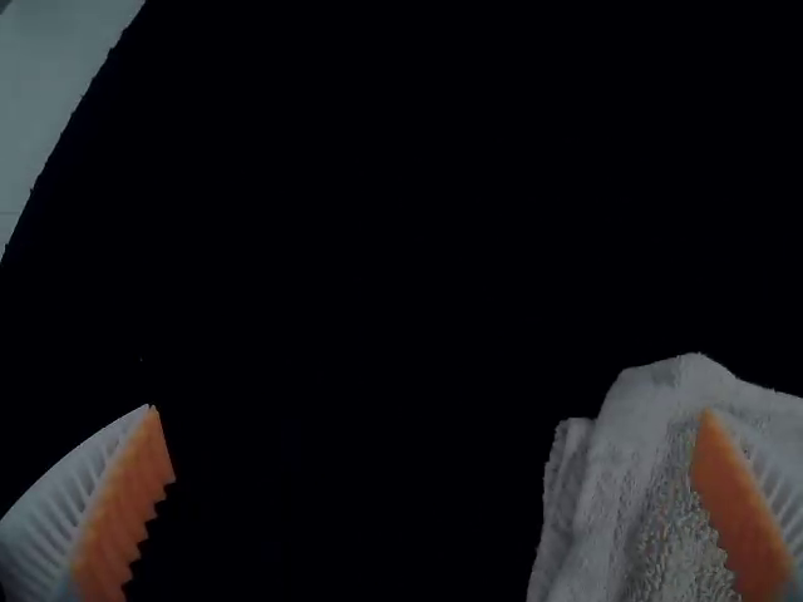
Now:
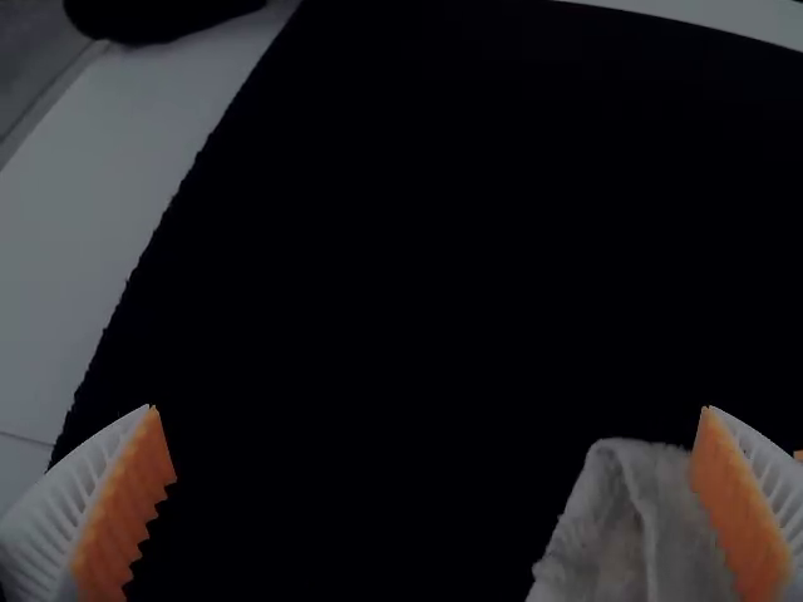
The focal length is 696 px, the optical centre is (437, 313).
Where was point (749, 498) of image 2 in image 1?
on the gripper
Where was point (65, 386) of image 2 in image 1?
out of view
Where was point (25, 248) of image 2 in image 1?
out of view
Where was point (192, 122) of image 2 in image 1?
[109, 25]
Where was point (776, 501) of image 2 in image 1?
on the gripper
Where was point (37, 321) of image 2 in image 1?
out of view
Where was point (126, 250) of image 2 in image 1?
[35, 160]
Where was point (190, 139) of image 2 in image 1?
[106, 41]
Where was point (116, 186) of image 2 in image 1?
[29, 100]
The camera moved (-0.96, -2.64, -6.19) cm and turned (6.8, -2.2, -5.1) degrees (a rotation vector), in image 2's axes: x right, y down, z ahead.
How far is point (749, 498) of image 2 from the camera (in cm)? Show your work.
Same point in image 1: it moves with the camera, so can't triangulate
Depth by eye ≈ 10.1 cm
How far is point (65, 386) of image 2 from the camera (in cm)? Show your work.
Same point in image 1: out of view, so can't triangulate
Depth by eye ≈ 31.9 cm
